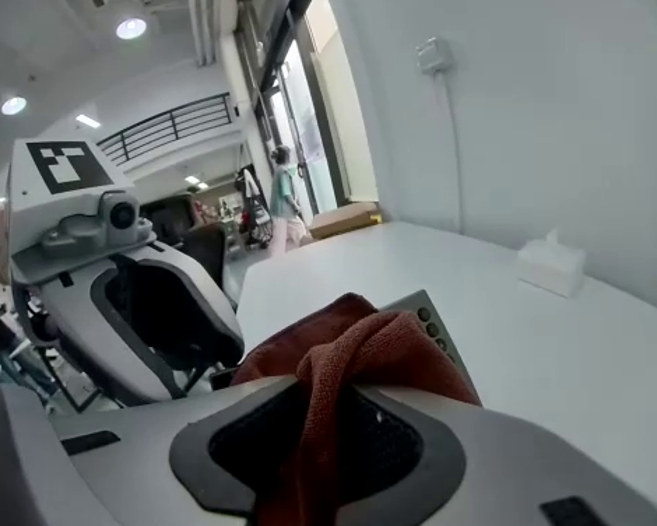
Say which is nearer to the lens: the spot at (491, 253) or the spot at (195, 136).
Between the spot at (491, 253) and the spot at (195, 136), the one more in the foreground is the spot at (491, 253).

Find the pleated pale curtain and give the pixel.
I'd need a view that shows the pleated pale curtain, and this one doesn't.

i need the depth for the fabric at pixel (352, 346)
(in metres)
In camera coordinates, the fabric at pixel (352, 346) has a depth of 0.10 m.

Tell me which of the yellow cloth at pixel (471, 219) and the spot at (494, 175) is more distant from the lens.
There isn't a yellow cloth in this view.

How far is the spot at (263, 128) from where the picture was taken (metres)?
Looking through the camera, the spot at (263, 128) is about 3.44 m away.

